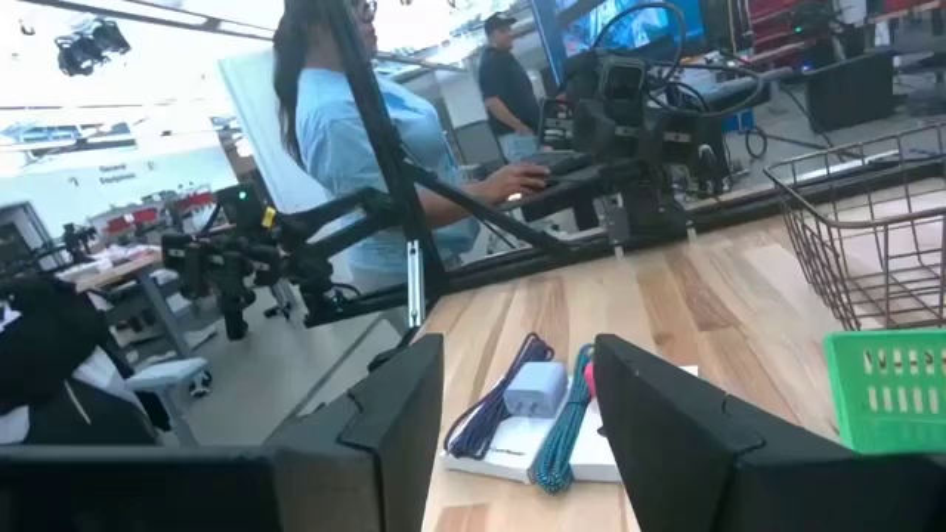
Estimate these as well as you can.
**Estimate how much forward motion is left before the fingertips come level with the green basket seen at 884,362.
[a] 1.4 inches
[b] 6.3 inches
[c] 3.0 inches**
b

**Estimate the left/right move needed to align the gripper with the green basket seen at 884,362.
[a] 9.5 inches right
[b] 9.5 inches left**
a

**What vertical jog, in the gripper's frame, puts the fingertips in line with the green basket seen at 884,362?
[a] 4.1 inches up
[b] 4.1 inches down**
b

